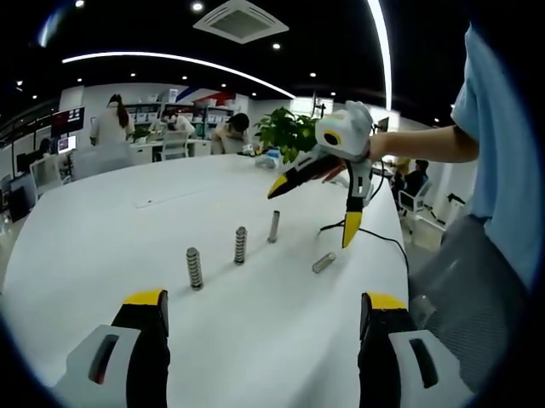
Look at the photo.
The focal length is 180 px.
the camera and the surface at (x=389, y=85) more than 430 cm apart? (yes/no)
No
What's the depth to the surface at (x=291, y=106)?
546 cm
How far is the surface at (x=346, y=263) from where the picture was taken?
28 cm
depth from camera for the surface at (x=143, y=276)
19 cm
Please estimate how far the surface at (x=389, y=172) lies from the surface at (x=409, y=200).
68 cm
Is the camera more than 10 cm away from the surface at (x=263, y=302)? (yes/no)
Yes
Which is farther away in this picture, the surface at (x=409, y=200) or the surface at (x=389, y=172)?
The surface at (x=389, y=172)
